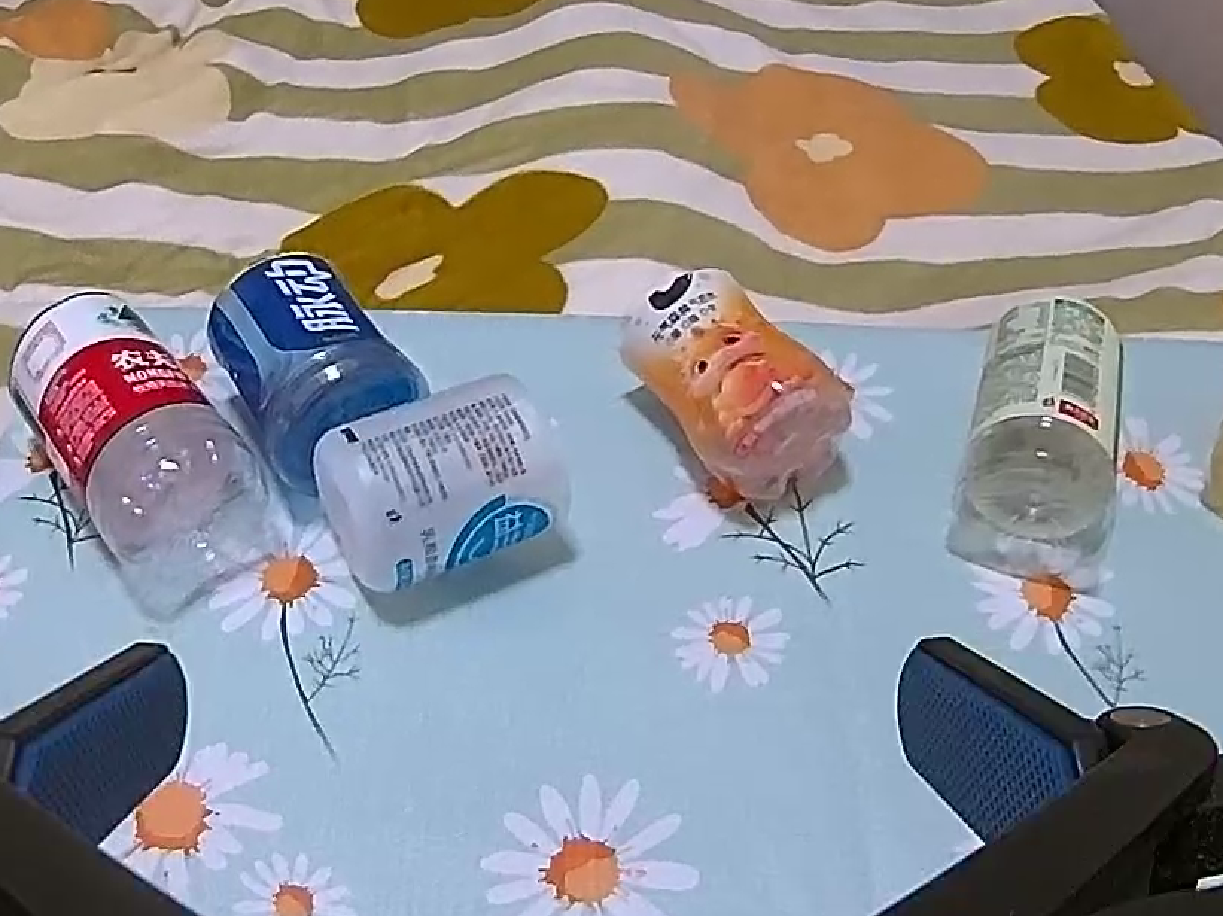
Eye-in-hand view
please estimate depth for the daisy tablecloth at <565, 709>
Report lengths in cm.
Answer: The distance from the camera to the daisy tablecloth at <565, 709> is 35.5 cm.
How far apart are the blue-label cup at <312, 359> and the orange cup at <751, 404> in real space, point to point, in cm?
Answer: A straight line from the blue-label cup at <312, 359> to the orange cup at <751, 404> would be 15.6 cm long.
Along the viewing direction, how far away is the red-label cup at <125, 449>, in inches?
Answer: The range from the camera to the red-label cup at <125, 449> is 14.3 in.
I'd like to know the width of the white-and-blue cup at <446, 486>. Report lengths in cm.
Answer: From the image, the width of the white-and-blue cup at <446, 486> is estimated at 8.1 cm.
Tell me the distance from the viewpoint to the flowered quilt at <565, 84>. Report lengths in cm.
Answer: Measured from the camera, the flowered quilt at <565, 84> is 94.2 cm away.
